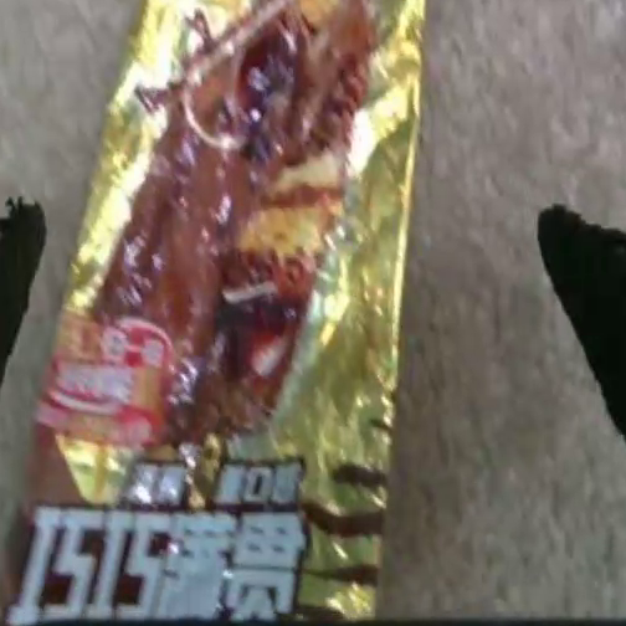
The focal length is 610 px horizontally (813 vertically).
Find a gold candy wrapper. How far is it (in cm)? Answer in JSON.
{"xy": [208, 470], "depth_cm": 12.0}
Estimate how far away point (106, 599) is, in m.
0.115
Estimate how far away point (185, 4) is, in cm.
14.4
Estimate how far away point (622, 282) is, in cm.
9.8
